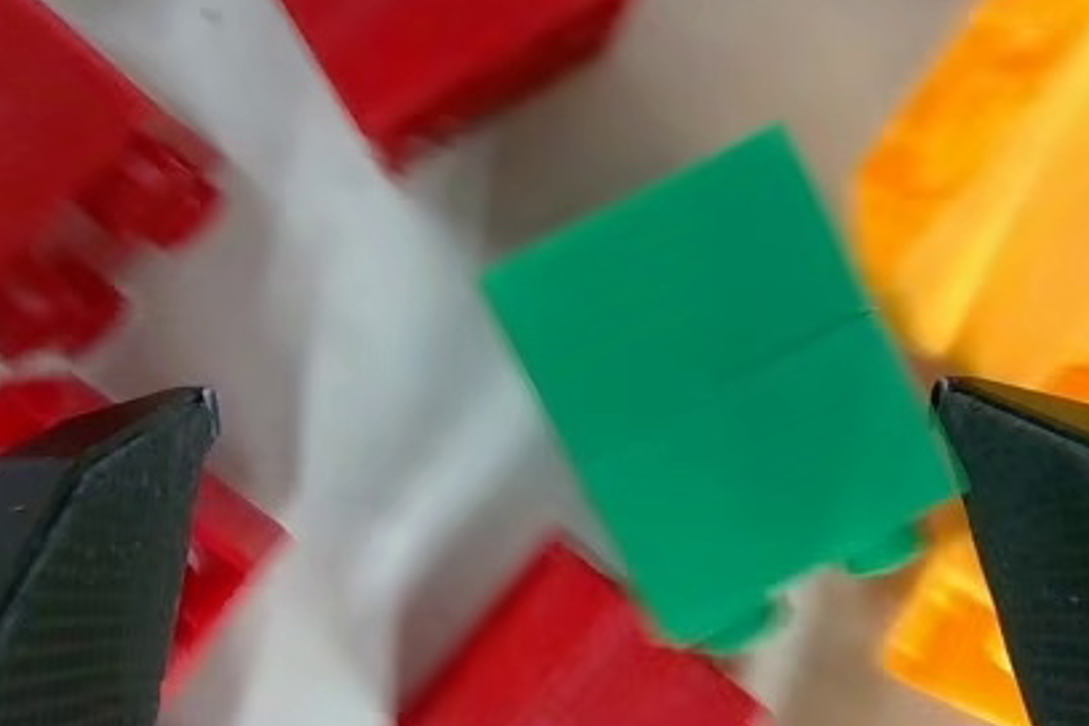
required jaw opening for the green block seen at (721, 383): 29 mm
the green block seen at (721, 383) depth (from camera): 91 mm
